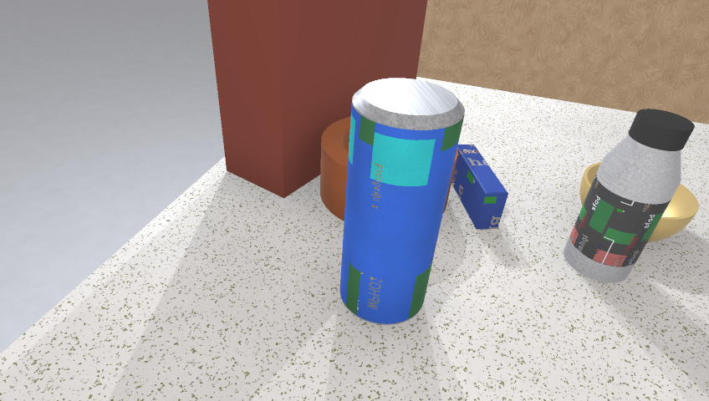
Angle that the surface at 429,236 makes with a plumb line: 0 deg
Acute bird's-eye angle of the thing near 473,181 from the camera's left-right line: 83 deg
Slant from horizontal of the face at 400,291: 90 deg
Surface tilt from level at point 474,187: 90 deg
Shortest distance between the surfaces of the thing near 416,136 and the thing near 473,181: 8cm
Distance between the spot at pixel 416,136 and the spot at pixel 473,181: 17cm
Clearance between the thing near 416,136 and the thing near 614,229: 12cm
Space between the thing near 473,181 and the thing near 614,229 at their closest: 5cm
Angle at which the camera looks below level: 35 deg
